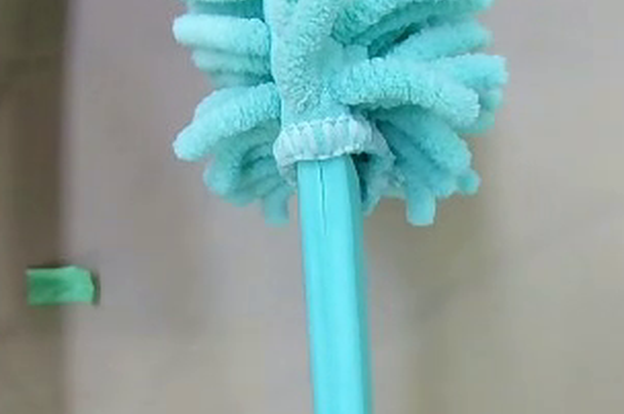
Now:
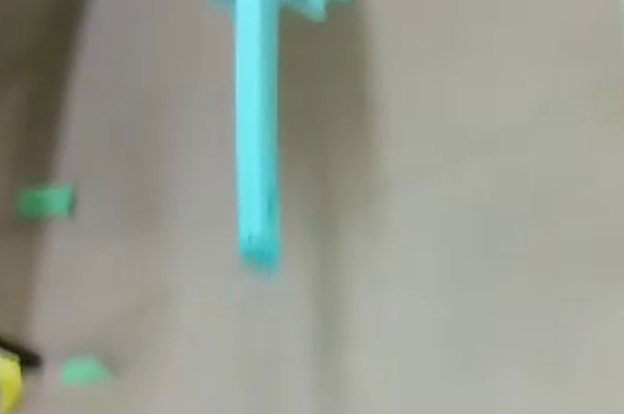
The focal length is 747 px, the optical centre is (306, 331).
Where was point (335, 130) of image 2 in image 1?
hidden
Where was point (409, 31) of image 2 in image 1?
[522, 18]
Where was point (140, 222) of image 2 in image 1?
[185, 315]
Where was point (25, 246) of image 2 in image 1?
[48, 346]
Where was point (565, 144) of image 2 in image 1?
out of view
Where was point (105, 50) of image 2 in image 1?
[103, 61]
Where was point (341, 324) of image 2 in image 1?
out of view
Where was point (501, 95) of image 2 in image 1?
out of view
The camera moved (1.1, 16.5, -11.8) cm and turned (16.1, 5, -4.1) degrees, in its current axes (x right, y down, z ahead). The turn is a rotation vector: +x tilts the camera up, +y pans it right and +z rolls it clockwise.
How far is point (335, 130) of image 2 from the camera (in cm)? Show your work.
Same point in image 1: hidden, so can't triangulate
Estimated depth ≈ 48.4 cm
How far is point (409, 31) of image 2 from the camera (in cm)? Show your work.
Same point in image 1: (522, 18)
Lens distortion: too large to triangulate
Estimated depth ≈ 49.7 cm
